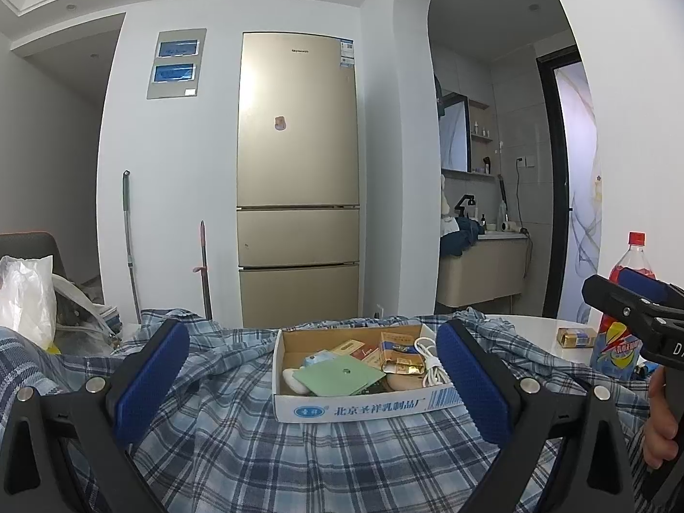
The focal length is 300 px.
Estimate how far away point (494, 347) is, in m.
0.38
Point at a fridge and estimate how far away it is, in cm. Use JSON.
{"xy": [298, 147], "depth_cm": 120.9}
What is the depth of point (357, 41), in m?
1.74
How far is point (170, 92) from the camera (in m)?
1.51
